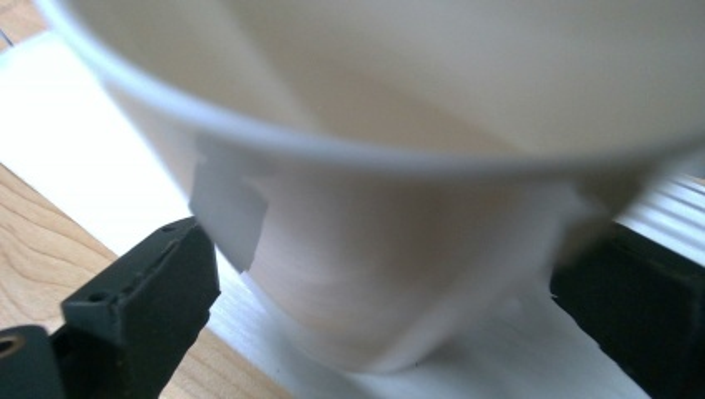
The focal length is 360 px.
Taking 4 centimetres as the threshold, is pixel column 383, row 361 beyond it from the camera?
yes
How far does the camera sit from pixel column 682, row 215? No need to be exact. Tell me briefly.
Roughly 15 centimetres from the viewpoint.
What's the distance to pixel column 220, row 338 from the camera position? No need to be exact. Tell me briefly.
12 centimetres or so.
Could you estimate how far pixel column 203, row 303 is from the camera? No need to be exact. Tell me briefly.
Depth: 8 centimetres.
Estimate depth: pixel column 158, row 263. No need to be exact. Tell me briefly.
Roughly 7 centimetres.
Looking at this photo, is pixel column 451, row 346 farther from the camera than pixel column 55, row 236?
no
